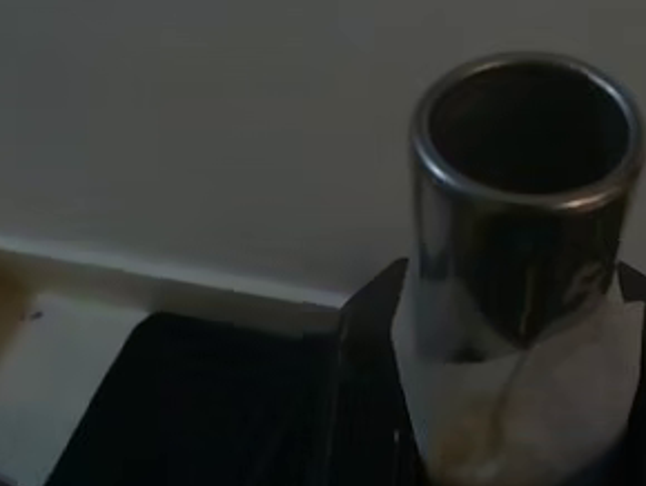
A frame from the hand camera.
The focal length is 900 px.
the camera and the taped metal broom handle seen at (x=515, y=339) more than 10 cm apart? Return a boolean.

false

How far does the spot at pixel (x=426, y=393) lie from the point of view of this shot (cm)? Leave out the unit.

6.9

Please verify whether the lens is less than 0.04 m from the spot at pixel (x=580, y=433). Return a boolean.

false

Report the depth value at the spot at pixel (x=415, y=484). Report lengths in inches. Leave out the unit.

2.7

